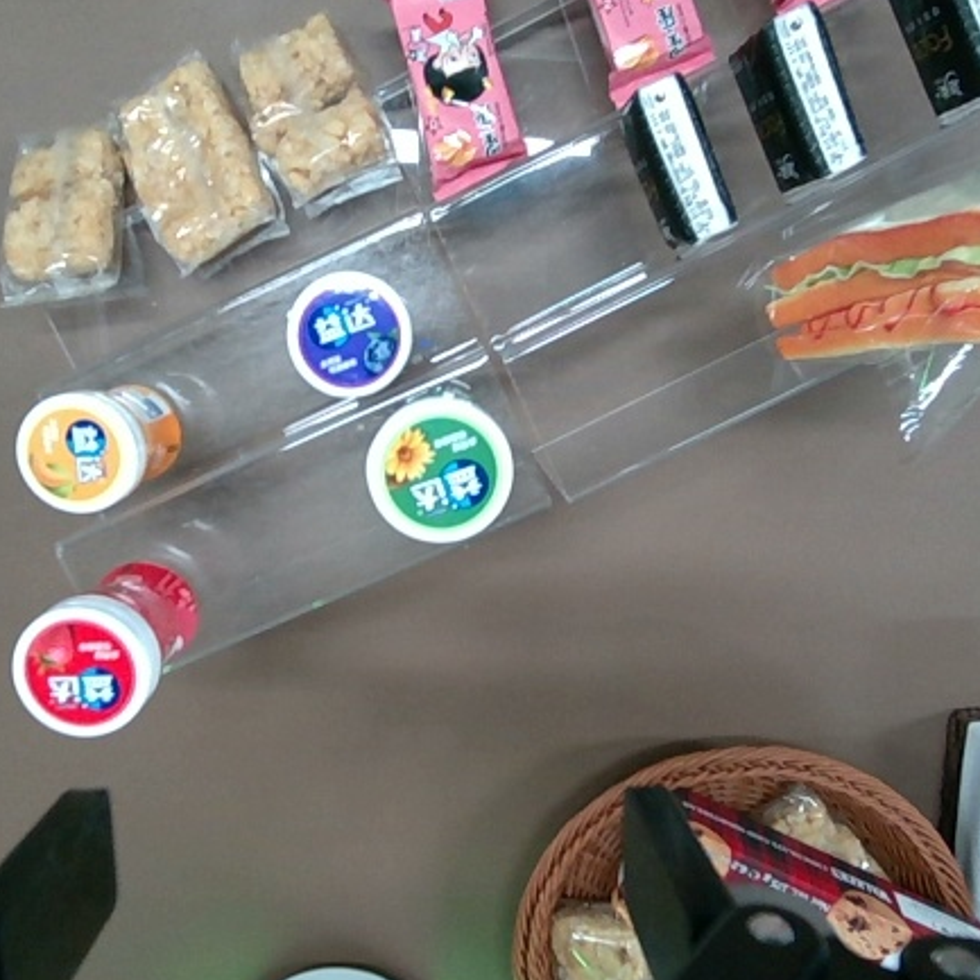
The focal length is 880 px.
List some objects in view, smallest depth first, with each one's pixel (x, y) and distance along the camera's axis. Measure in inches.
small white round container: [440, 469], 12.8 in
small white round container: [87, 666], 13.4 in
small white round container: [349, 333], 15.0 in
black snack packet: [788, 80], 15.1 in
small white round container: [78, 451], 15.3 in
black snack packet: [680, 175], 15.4 in
clear plastic tray: [234, 381], 21.7 in
clear plastic tray: [290, 530], 22.4 in

